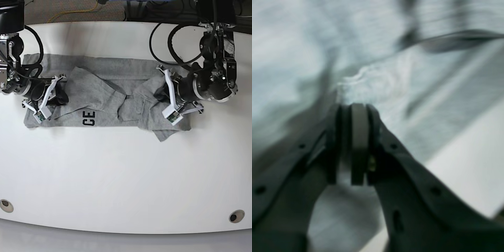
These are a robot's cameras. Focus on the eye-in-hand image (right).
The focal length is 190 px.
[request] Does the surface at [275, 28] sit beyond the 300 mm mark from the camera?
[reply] No.
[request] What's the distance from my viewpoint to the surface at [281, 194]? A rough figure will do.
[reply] 57 mm.
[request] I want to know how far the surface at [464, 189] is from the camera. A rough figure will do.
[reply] 207 mm.
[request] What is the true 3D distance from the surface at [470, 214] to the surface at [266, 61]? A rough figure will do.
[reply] 142 mm.
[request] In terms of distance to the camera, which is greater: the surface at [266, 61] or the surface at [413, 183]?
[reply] The surface at [266, 61].
